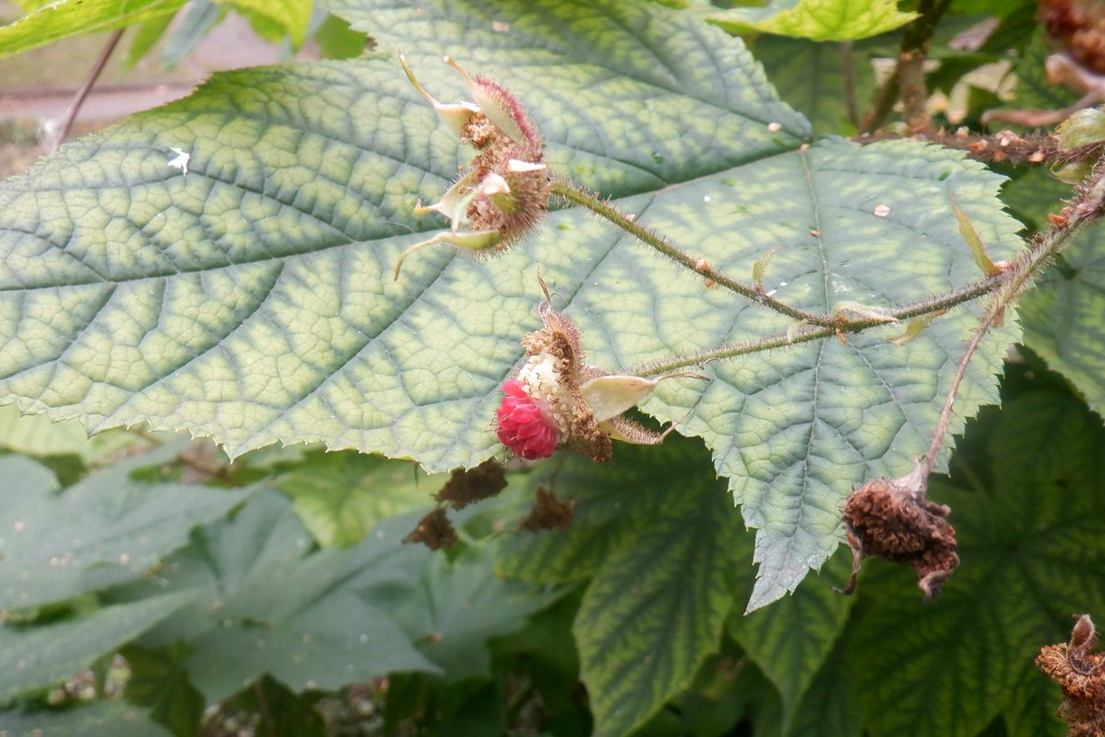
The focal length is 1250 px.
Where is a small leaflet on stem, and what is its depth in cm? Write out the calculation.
Pixel: (975, 241)
Edge pixels: (954, 201), (992, 275)
Size in pixels = √((992 - 954)² + (275 - 201)²) = 83 px
Real size ≈ 1.0 cm
Distance = focal length · real size / size in pixels = 1250 · 1.0 / 83 = 15.1 cm
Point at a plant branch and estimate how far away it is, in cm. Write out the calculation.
Pixel: (821, 334)
Edge pixels: (633, 373), (1007, 278)
Size in pixels = √((1007 - 633)² + (373 - 278)²) = 386 px
Real size ≈ 5.1 cm
Distance = focal length · real size / size in pixels = 1250 · 5.1 / 386 = 16.5 cm
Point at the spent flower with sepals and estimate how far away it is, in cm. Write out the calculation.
Pixel: (491, 169)
Edge pixels: (486, 79), (489, 253)
Size in pixels = √((489 - 486)² + (253 - 79)²) = 174 px
Real size ≈ 2.2 cm
Distance = focal length · real size / size in pixels = 1250 · 2.2 / 174 = 15.8 cm
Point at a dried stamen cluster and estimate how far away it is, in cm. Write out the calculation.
Pixel: (901, 530)
Edge pixels: (849, 496), (956, 568)
Size in pixels = √((956 - 849)² + (568 - 496)²) = 129 px
Real size ≈ 1.5 cm
Distance = focal length · real size / size in pixels = 1250 · 1.5 / 129 = 14.5 cm
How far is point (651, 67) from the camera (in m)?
0.216
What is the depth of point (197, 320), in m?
0.176
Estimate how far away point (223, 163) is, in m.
0.189
